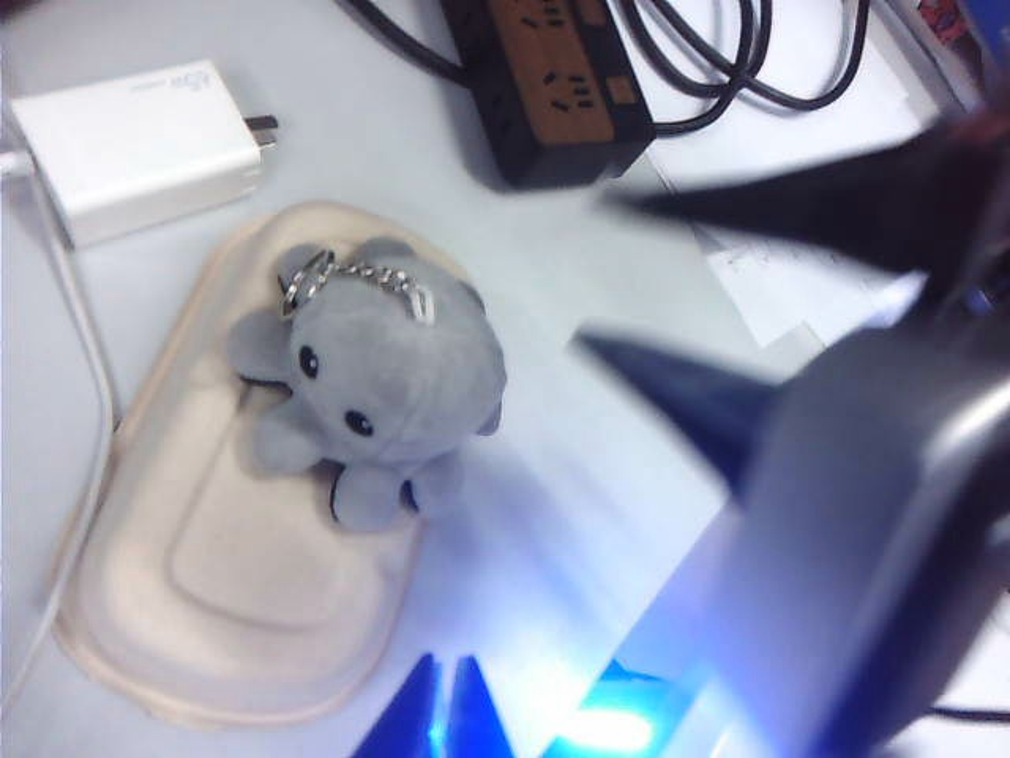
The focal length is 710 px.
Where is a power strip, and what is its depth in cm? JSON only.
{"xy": [565, 119], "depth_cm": 31.4}
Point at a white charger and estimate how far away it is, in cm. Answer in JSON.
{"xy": [138, 150], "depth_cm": 24.1}
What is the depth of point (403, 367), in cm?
18.3
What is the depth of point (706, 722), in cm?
30.9
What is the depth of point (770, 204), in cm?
17.9
